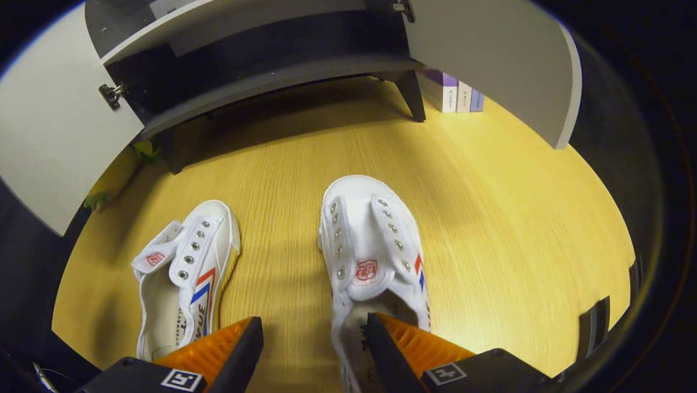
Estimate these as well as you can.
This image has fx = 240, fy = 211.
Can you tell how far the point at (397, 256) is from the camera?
15.8 cm.
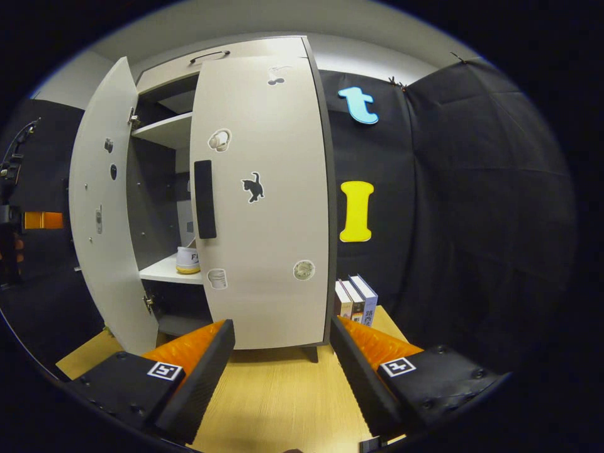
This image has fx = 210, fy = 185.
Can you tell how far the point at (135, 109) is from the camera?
33.3 cm.
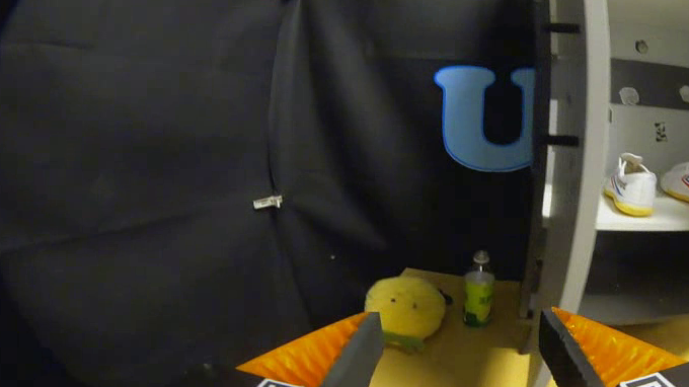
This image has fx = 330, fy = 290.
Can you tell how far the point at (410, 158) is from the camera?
84.9 cm.
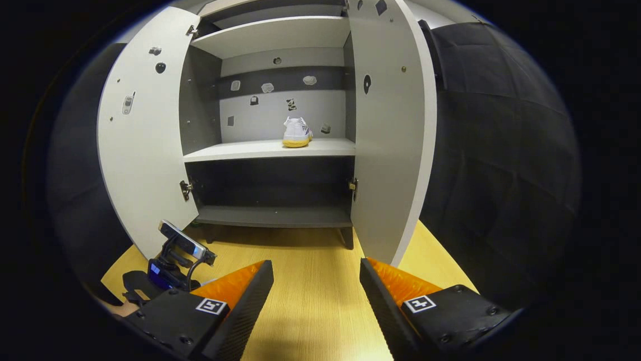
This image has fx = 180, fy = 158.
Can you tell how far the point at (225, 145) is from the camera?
59.0 cm.
